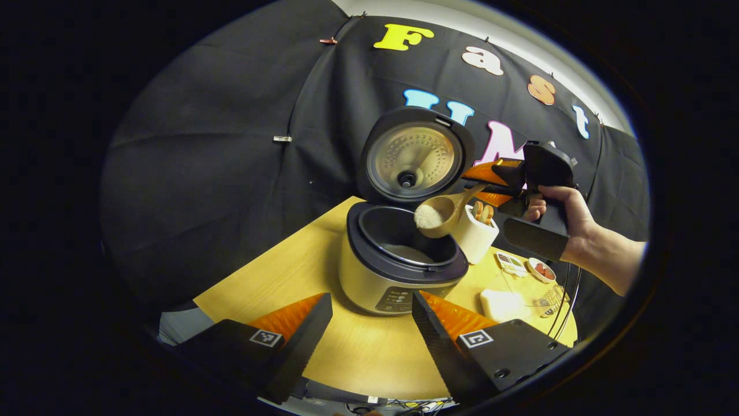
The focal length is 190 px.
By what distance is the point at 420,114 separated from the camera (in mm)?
271

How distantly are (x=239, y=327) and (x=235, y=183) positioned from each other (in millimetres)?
727

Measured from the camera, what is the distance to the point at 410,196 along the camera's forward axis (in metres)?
0.42

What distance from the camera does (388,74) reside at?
2.129 feet

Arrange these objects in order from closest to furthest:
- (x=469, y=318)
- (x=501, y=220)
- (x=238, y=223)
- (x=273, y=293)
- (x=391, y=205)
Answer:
(x=469, y=318) → (x=273, y=293) → (x=391, y=205) → (x=238, y=223) → (x=501, y=220)

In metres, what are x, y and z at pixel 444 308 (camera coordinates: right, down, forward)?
(0.053, 0.077, 0.107)

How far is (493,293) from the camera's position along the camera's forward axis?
386mm

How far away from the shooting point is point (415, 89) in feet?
2.17

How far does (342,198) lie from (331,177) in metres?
0.13

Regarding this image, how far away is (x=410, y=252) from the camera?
0.43 meters

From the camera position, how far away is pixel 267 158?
700 mm

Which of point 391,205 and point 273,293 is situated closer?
point 273,293

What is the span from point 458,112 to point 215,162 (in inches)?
40.30

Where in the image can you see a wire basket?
(549,298)

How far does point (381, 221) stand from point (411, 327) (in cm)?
26.5

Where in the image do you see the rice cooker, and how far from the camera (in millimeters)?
(398, 271), 236 millimeters

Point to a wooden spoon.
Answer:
(443, 209)

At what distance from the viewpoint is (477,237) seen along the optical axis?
0.52 m

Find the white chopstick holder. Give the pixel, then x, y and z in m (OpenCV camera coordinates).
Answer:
[477,234], at (0.342, 0.079, 0.518)

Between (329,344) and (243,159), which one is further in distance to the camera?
(243,159)

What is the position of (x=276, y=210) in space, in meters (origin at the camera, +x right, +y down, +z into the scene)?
(-0.481, -0.011, 0.868)
